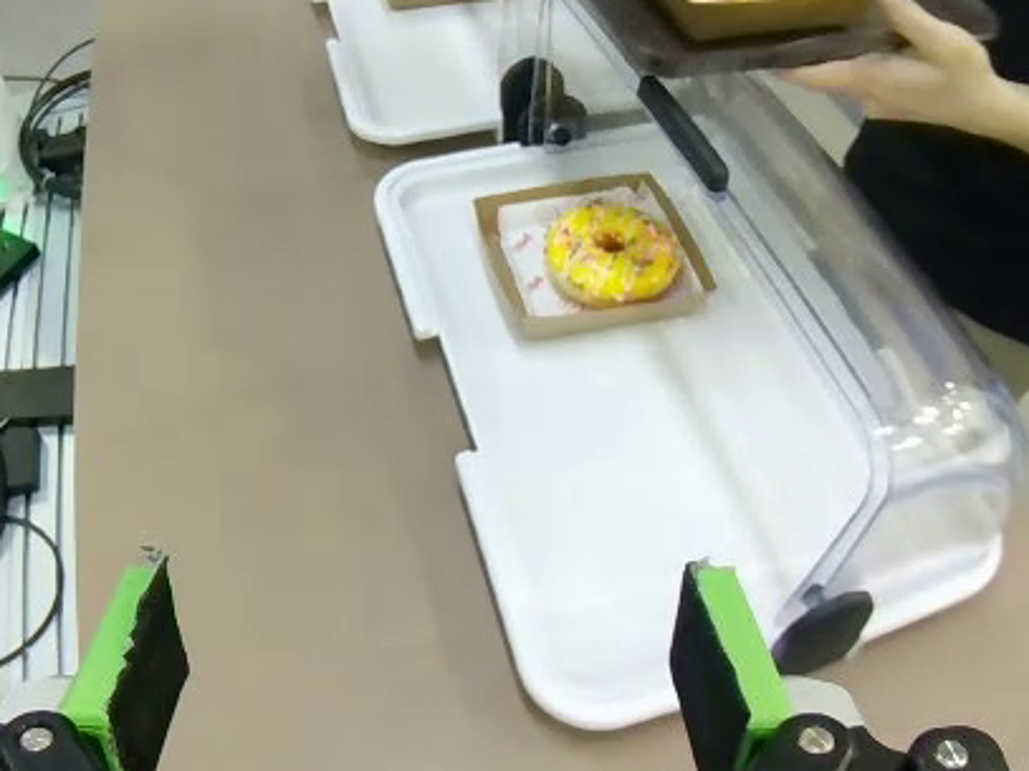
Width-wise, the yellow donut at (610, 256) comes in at 9.3 cm.
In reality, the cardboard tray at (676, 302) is 14.8 cm wide.
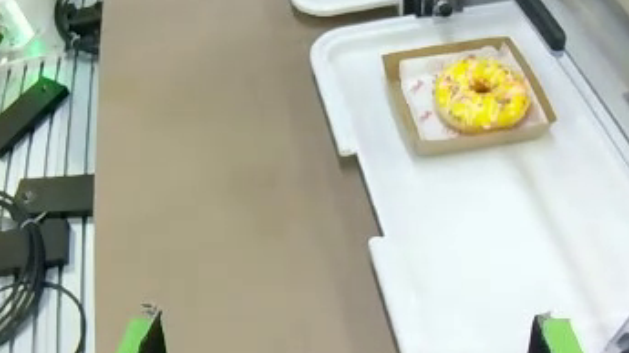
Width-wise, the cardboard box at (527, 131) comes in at 14.9 cm.
